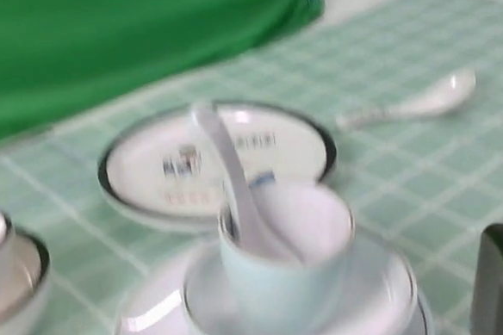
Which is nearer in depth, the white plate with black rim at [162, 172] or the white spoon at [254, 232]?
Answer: the white spoon
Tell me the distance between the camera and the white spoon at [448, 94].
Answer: 699 mm
